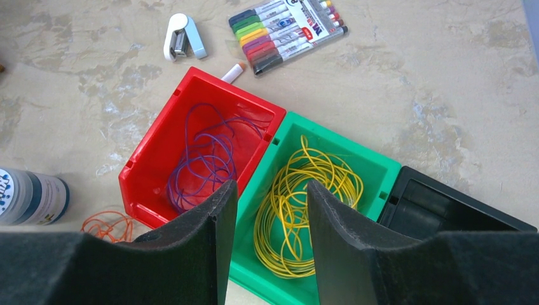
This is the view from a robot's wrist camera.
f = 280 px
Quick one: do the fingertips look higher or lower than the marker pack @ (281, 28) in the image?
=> The fingertips are lower in the image.
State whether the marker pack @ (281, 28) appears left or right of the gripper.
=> Right, that's it.
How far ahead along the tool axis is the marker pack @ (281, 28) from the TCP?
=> Close to 29 cm.
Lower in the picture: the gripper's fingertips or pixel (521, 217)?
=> Pixel (521, 217) is lower in the picture.
